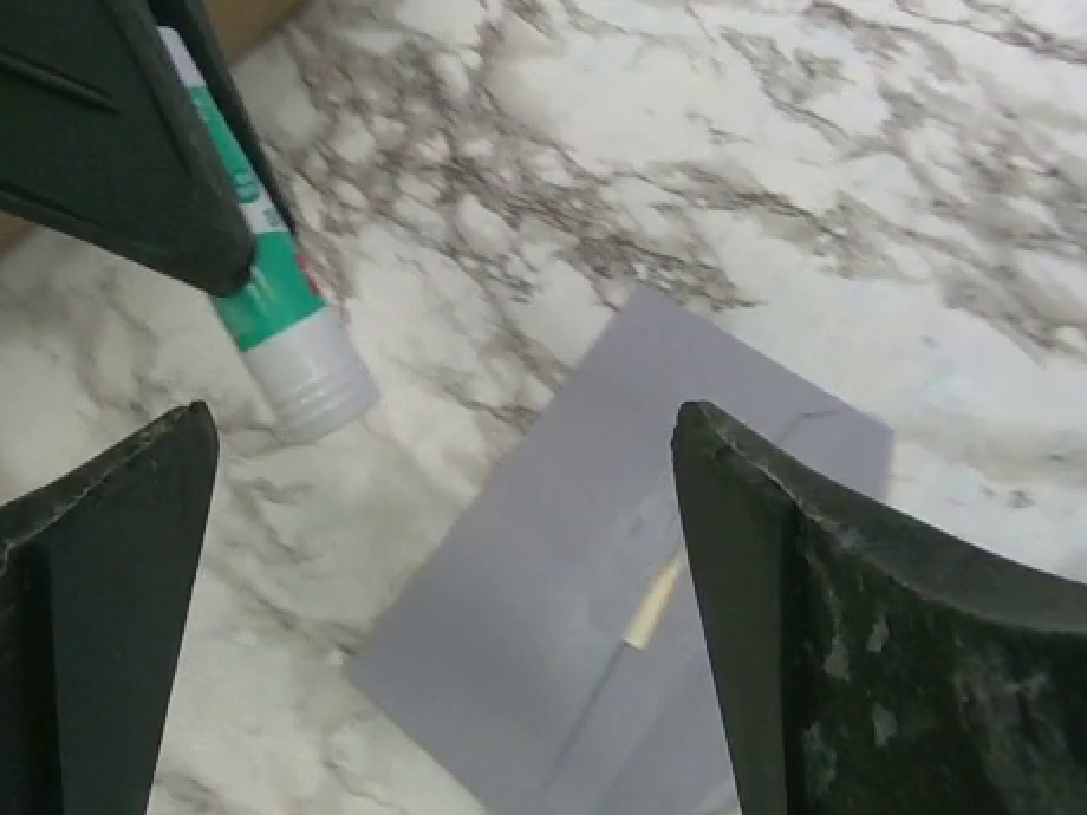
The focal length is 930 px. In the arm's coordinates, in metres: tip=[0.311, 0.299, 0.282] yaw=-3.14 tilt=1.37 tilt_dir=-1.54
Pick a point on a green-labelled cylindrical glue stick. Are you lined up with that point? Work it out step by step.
Green-labelled cylindrical glue stick: pixel (298, 355)
Spot straight below the gripper: (586, 657)
Offset right in the image: about -0.028 m
Offset up in the image: about 0.018 m
Image right, in the arm's axes = (cos(yaw), sin(yaw)) = (cos(-3.14), sin(-3.14)) = (-1.000, -0.002)
Image up, in the arm's axes = (-sin(yaw), cos(yaw)) = (0.002, -1.000)
Move = offset right * image right + offset up * image up = -0.028 * (-1.000, -0.002) + 0.018 * (0.002, -1.000) = (0.028, -0.018) m
Goal = tip + move = (0.311, 0.299) + (0.028, -0.018) = (0.339, 0.281) m
Distance to move = sqrt(0.028^2 + (-0.018)^2) = 0.033 m
Lined up (within 0.02 m)? 0.033 >= 0.02, so no
